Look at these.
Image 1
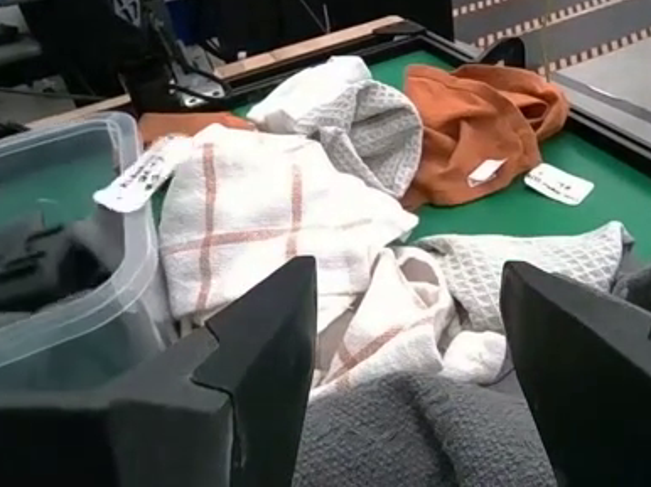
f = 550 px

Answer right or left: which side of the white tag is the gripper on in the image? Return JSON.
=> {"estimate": "left"}
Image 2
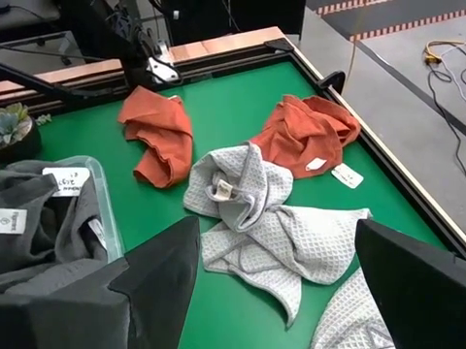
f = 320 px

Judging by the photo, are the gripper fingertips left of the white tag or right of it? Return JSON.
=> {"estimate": "right"}
